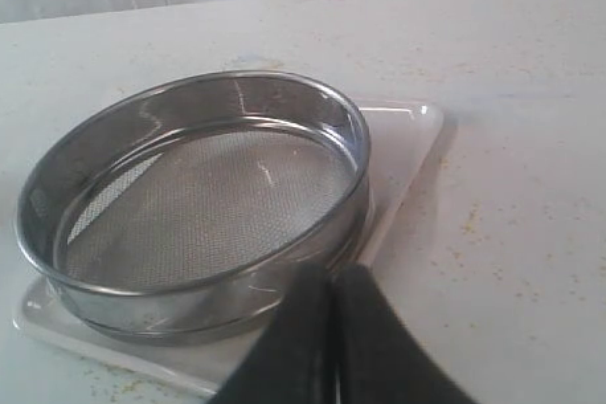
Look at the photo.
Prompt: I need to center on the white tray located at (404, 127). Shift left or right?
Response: right

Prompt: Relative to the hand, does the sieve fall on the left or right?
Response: left

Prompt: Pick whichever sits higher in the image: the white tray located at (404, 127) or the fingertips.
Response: the white tray located at (404, 127)

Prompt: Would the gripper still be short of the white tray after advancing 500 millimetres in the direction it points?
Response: nope

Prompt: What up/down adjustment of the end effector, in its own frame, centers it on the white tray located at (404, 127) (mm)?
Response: down: 80

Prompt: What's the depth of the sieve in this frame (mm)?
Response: 424

